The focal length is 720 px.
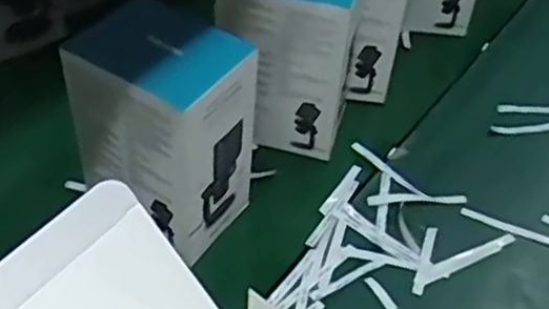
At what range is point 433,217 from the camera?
0.815 metres

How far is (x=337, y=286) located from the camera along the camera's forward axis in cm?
75.5

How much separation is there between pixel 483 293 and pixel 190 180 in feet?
1.083

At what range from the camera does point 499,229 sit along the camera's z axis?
821 millimetres

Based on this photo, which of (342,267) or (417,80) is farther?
(417,80)

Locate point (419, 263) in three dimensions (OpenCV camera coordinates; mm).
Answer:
(156, 117, 783)

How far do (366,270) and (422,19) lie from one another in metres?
0.443

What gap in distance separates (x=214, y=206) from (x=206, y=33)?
183mm

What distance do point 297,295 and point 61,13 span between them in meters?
0.515

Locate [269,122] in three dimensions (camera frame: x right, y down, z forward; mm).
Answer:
(-6, -39, 868)

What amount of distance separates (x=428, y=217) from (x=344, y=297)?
144mm

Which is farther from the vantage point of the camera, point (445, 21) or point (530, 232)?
point (445, 21)

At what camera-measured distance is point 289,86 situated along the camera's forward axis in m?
0.815

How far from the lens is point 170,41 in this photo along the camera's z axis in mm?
668

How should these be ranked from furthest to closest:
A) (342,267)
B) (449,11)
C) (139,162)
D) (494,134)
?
1. (449,11)
2. (494,134)
3. (342,267)
4. (139,162)

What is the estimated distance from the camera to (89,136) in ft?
2.358

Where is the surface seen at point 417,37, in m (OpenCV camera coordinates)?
(0.210, -0.173, 1.062)

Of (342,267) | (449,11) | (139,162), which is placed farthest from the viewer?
(449,11)

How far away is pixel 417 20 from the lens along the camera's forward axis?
1046 millimetres

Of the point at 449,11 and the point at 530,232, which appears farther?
the point at 449,11

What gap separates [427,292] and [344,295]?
8.6 centimetres

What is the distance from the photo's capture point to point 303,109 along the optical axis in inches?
32.95

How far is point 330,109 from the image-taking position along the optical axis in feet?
2.719
